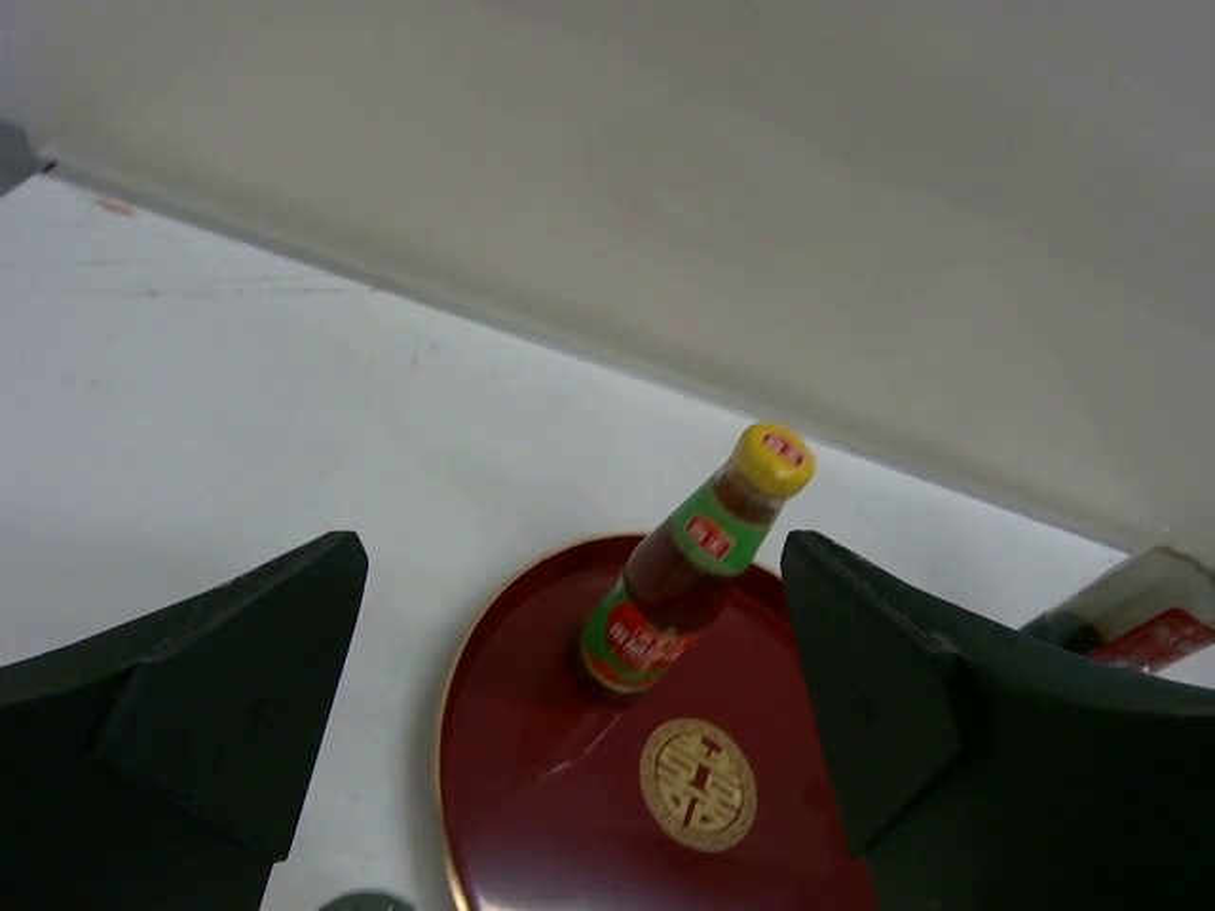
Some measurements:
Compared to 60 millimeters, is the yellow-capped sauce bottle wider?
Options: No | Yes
No
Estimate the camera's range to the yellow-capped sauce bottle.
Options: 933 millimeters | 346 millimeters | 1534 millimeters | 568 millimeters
346 millimeters
